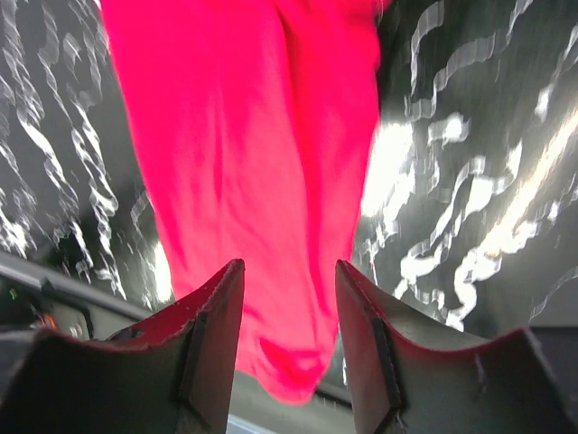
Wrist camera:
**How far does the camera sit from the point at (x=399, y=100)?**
21.6 cm

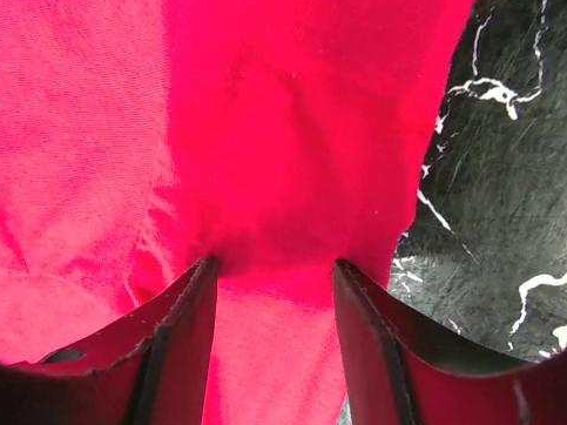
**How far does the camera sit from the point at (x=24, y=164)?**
16.2 cm

